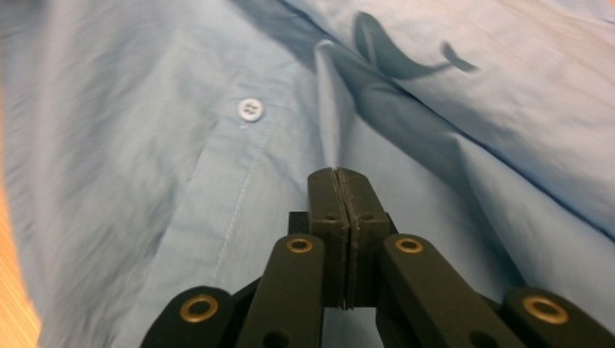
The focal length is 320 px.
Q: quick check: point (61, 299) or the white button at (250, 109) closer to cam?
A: point (61, 299)
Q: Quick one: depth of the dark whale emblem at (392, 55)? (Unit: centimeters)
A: 15.8 centimeters
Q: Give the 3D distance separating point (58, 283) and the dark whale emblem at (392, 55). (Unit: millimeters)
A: 164 millimeters
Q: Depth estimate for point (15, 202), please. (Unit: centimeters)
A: 12.2 centimeters
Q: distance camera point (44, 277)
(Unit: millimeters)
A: 101 millimeters
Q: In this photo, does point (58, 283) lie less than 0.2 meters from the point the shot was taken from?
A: yes
